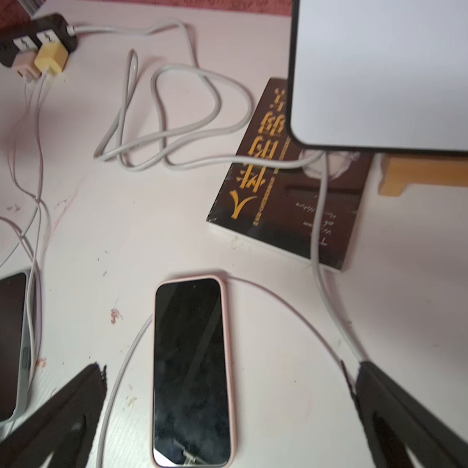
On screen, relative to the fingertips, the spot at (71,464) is lower.
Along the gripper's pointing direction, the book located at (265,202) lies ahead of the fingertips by 20.8 centimetres.
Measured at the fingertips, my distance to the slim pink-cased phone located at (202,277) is 18.2 centimetres.
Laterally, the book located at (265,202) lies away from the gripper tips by 4.2 centimetres to the right.
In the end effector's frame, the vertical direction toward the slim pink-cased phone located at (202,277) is down.
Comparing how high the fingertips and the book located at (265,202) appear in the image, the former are lower.
